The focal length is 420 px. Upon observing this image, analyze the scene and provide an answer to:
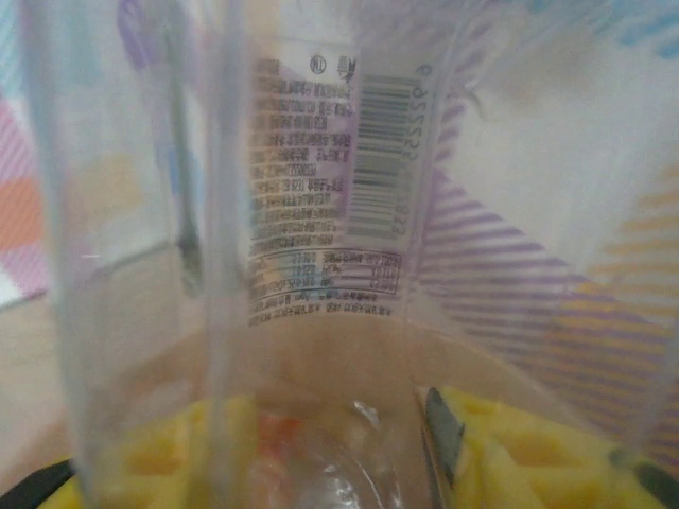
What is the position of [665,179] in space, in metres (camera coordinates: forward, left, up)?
(0.149, -0.119, 0.027)

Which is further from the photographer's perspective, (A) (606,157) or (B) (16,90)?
(B) (16,90)

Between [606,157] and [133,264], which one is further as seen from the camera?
[133,264]

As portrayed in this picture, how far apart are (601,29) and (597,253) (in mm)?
88

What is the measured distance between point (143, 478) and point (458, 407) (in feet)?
0.180

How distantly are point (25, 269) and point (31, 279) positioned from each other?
0.018 meters

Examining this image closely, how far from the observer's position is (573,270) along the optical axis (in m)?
0.191

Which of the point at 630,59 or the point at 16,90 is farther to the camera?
the point at 16,90

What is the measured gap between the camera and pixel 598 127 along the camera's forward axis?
16.0cm

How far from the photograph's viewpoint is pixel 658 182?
15.1cm

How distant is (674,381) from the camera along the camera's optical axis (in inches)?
6.75

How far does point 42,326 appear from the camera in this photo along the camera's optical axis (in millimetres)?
523

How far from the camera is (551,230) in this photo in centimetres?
19.2

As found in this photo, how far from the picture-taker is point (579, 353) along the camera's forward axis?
0.203m

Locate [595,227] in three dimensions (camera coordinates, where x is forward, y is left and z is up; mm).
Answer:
(175, -110, 12)

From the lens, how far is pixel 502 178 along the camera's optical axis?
0.667 ft

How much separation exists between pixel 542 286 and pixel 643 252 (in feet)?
0.165
